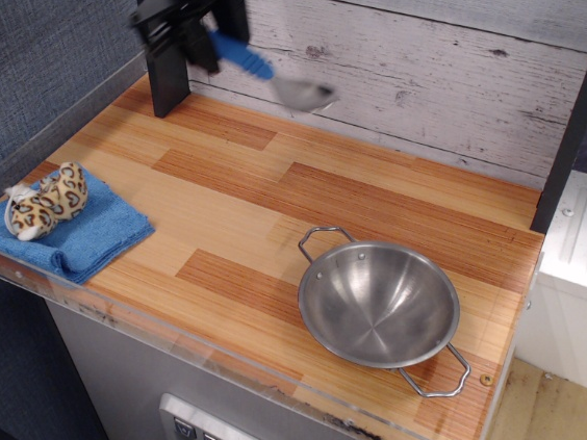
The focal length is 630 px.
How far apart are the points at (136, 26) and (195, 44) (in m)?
0.041
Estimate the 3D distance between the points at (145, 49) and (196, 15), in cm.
3.9
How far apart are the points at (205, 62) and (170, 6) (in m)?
0.050
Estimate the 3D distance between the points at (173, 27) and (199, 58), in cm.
2.8
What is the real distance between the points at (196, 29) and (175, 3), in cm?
2.6
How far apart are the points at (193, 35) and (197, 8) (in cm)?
2.0
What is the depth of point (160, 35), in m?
0.399
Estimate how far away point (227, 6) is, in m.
0.425
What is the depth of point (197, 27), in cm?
40.5
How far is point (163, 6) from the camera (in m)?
0.384
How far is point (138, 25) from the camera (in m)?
0.383
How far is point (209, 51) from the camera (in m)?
0.422
